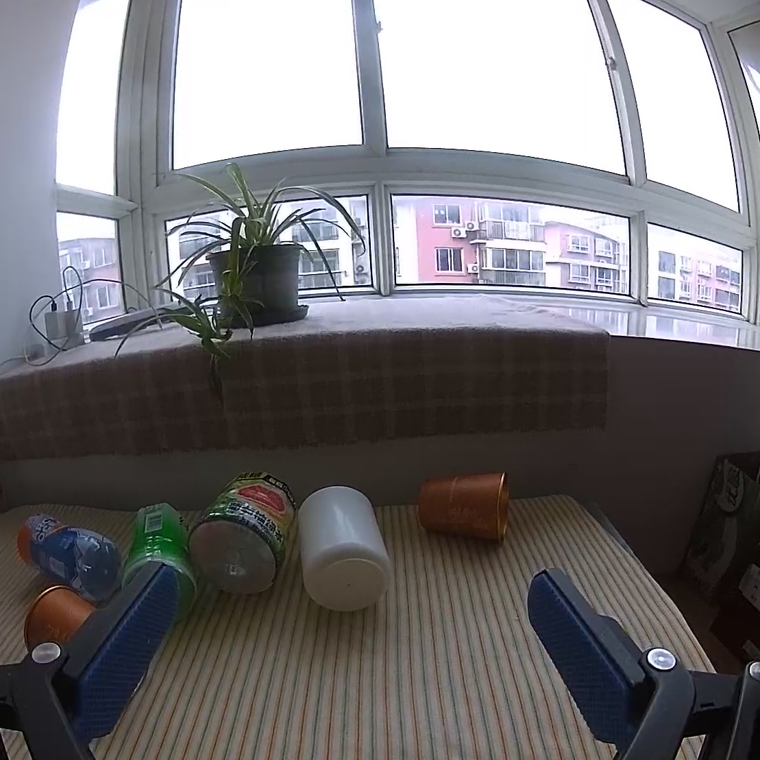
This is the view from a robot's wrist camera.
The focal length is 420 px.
If the image were flipped top to bottom before planning, on which side, right or left, would the green plastic bottle at (158,527) appear? Left
If this image were projected onto a see-through screen, is the green plastic bottle at (158,527) on the left or right for viewers behind the screen? Right
